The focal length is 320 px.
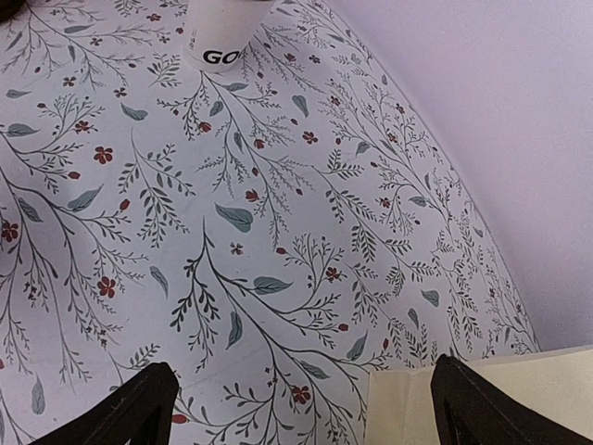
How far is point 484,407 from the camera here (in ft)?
0.198

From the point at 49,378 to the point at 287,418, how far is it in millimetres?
173

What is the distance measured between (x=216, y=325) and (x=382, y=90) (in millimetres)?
390

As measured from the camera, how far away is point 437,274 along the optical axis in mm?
337

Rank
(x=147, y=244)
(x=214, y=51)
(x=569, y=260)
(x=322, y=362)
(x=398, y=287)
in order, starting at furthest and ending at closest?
(x=569, y=260) → (x=398, y=287) → (x=214, y=51) → (x=322, y=362) → (x=147, y=244)

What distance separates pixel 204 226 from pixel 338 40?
373 millimetres

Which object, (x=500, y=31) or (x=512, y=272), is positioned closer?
(x=500, y=31)

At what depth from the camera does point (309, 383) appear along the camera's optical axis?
22.5cm

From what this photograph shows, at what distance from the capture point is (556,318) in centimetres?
40.0

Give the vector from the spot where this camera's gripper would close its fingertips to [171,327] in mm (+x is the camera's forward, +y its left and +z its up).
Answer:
(104, 88, -21)

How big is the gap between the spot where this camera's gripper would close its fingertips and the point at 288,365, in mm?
143

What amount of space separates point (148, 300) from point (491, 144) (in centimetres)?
47.7

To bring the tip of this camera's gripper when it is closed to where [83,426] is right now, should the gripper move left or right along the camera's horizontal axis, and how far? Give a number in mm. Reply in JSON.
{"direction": "left", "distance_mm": 52}

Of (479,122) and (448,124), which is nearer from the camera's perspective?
(479,122)

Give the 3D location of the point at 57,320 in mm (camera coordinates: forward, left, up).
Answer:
(160, 159, -66)

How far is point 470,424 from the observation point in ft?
0.220

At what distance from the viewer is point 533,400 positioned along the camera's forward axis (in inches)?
4.61

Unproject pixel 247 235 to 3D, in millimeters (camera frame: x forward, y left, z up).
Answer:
(250, 40, -12)

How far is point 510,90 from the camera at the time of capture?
0.350 m

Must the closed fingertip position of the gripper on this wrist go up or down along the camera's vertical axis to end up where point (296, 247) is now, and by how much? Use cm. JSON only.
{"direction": "up", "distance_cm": 2.9}

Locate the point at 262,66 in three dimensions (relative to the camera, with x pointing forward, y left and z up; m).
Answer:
(0.332, 0.040, 0.177)

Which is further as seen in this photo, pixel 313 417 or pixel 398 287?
pixel 398 287

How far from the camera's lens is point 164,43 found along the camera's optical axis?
0.282 meters

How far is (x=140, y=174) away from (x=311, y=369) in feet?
0.670

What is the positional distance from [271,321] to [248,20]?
25.3cm

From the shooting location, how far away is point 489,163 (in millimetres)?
419

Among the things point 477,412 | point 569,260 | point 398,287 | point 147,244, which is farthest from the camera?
point 569,260
